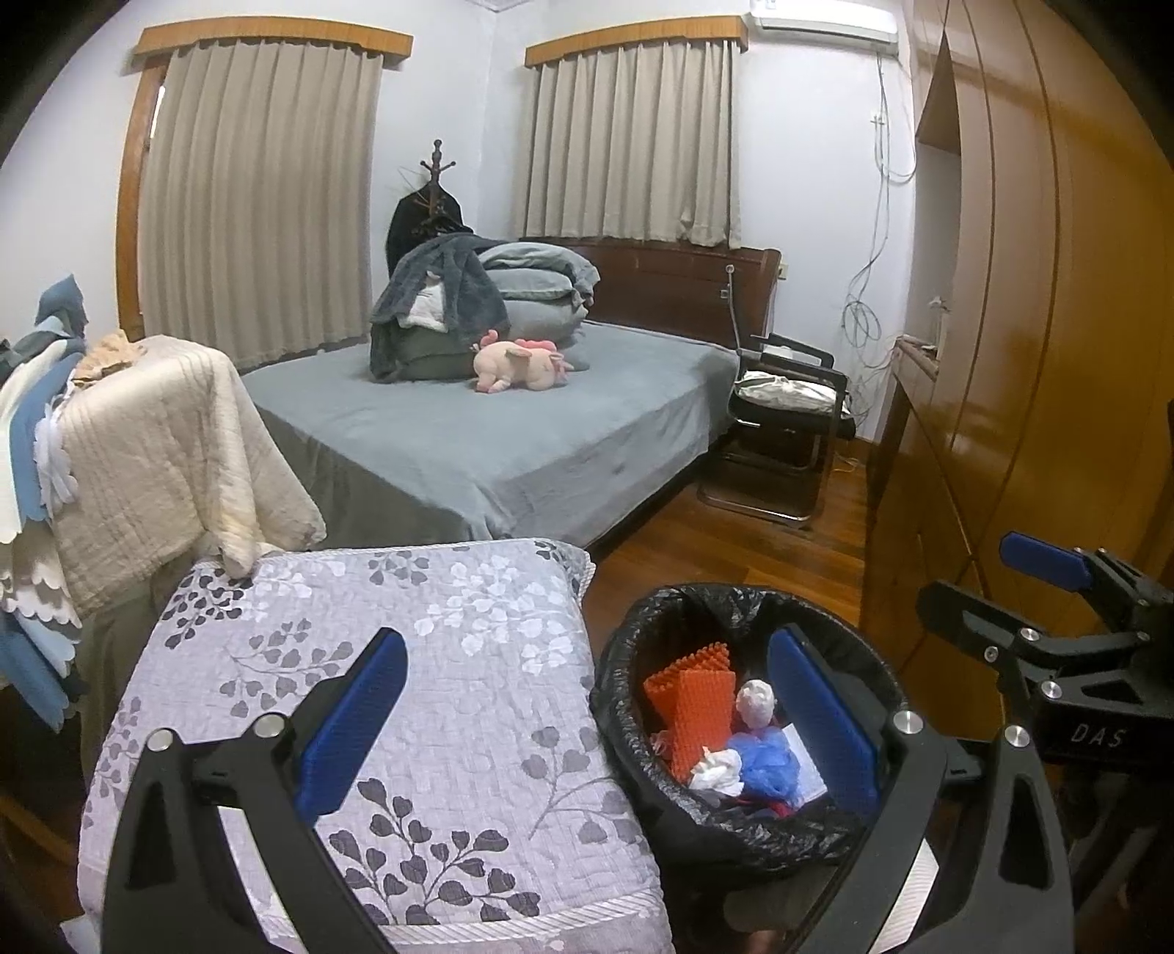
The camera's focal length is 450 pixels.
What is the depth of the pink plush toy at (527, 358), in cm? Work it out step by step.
Actual span ~ 27.7 cm
Endpoints: (474, 362), (562, 357)
Span in the image = sqrt((562 - 474)**2 + (362 - 357)**2) = 88 px
Distance = focal length * actual span / span in the image = 450 * 27.7 / 88 = 141.6 cm
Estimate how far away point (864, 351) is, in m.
1.965
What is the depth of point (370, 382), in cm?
147.8
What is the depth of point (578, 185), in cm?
234.0
